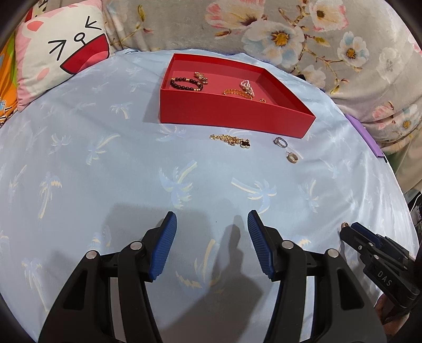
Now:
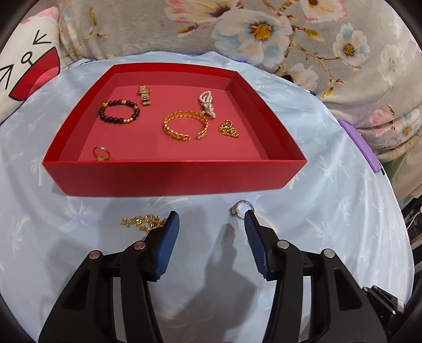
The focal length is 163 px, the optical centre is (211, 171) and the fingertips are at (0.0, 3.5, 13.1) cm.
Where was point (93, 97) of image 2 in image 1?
[167, 72]
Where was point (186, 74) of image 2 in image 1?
[227, 67]
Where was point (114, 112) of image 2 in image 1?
[184, 84]
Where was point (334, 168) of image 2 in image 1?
[338, 140]
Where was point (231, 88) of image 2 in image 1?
[261, 80]
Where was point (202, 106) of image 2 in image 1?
[244, 89]
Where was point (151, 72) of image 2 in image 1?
[203, 63]
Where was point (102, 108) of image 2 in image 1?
[172, 81]
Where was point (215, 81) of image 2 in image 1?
[248, 74]
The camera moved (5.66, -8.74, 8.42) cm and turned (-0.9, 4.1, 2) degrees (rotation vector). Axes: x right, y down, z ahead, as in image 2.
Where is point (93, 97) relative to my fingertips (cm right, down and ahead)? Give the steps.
In image 1: (167, 72)
Lens distortion: too large to triangulate
Depth ≈ 15.8 cm
Right of the camera ≈ -15.8 cm
Down from the camera ≈ -9.9 cm
From the fingertips = (right, down, depth) - fingertips = (-15.8, -9.9, 15.8) - (0.0, 3.5, 13.1) = (-15.8, -13.4, 2.7) cm
Between the fingers? no
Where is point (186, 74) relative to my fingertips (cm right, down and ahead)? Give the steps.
In image 1: (227, 67)
Lens distortion: too large to triangulate
Depth ≈ 26.3 cm
Right of the camera ≈ -4.7 cm
Down from the camera ≈ -18.1 cm
From the fingertips = (right, down, depth) - fingertips = (-4.7, -18.1, 26.3) - (0.0, 3.5, 13.1) = (-4.7, -21.6, 13.2) cm
Between the fingers? no
